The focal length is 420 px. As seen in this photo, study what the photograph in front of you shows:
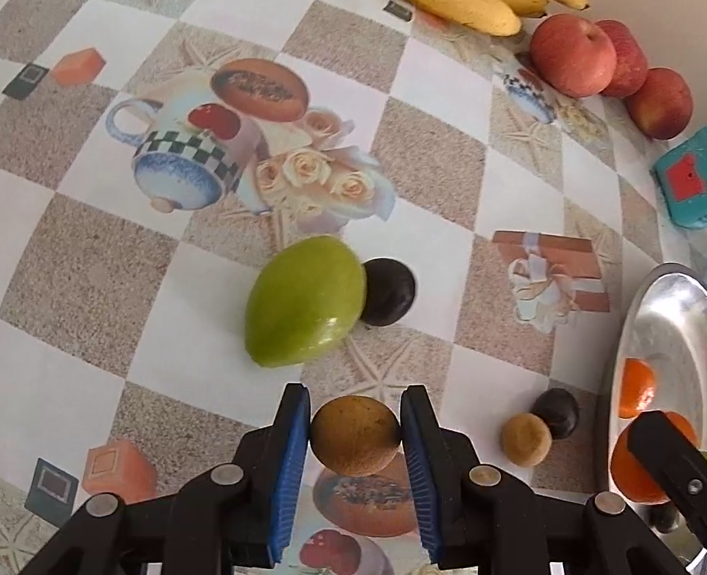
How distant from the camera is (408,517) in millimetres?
163

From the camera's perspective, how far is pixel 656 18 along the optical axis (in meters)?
0.291

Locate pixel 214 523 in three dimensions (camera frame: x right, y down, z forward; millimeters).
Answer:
(-24, 41, 62)

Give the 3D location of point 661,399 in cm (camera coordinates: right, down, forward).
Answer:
(23.1, 8.4, 24.4)

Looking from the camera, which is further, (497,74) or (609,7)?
(609,7)

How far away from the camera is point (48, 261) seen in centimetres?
14.1

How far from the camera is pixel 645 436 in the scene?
0.113 m

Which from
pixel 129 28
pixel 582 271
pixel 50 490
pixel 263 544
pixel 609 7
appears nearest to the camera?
pixel 263 544

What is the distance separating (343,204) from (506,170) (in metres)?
0.109

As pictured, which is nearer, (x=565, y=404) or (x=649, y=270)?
(x=565, y=404)

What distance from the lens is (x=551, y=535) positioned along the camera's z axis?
62mm

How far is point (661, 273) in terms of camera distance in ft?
0.736

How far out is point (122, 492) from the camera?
128 millimetres

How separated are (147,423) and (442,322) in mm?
137

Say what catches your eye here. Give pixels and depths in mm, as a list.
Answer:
- small brown fruit (355, 434): 109 mm
- dark plum (557, 411): 184 mm
- green mango (305, 312): 141 mm
- steel bowl (677, 310): 261 mm
- teal toy box (701, 177): 270 mm

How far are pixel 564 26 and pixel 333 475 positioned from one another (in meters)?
0.339

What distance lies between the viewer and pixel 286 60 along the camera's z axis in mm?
203

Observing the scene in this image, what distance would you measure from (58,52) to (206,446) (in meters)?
0.218
